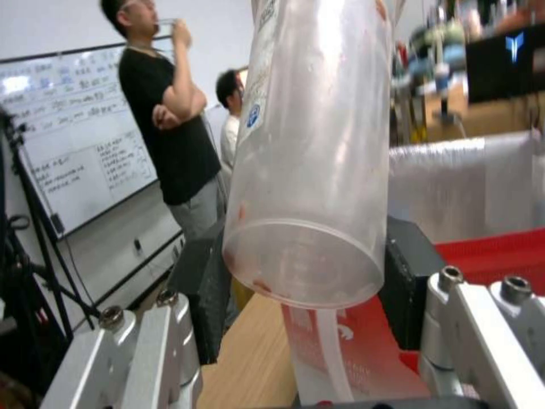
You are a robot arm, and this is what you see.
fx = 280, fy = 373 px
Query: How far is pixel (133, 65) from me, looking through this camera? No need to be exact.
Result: About 122 cm.
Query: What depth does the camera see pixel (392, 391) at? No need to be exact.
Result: About 27 cm.
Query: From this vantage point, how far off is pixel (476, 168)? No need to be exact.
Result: About 35 cm.
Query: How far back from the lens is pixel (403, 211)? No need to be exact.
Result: About 40 cm.
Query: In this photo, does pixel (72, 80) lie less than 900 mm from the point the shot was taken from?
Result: No.
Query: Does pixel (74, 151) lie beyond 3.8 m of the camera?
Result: No.
